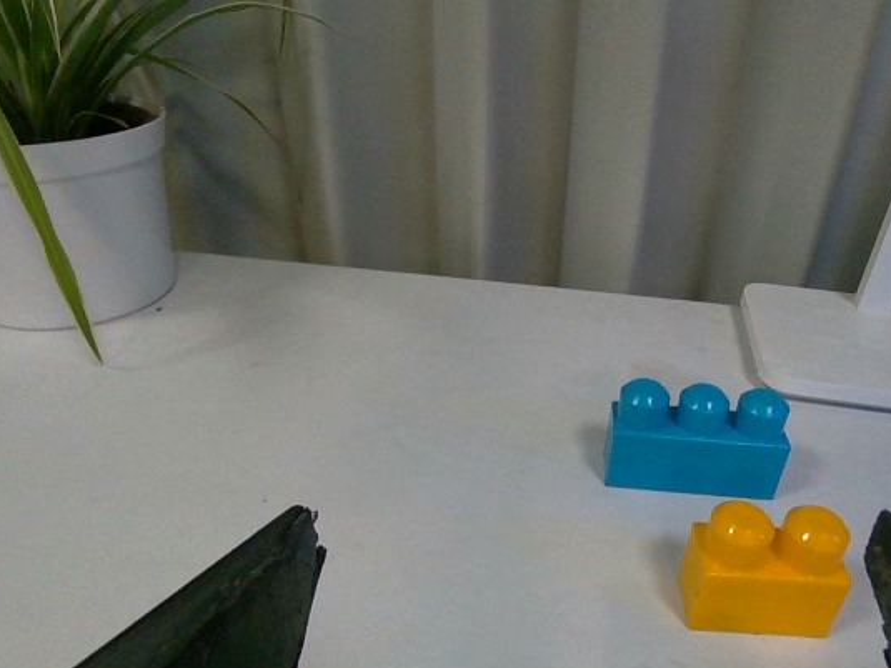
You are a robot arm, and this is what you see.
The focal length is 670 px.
Q: Treating the image as a 2D array with row 0 at the bottom, is the potted plant near x=84, y=219 in a higher-numbered row than the yellow block near x=768, y=573?
A: Yes
Q: Is it untrue that the yellow block near x=768, y=573 is not left of the potted plant near x=84, y=219?
A: No
Q: Pulling a blind down over this picture from the top, which disappears first: the potted plant near x=84, y=219 or the yellow block near x=768, y=573?
A: The potted plant
Q: After turning this image a quarter turn clockwise, is the yellow block near x=768, y=573 below or above the potted plant near x=84, y=219?
A: Below
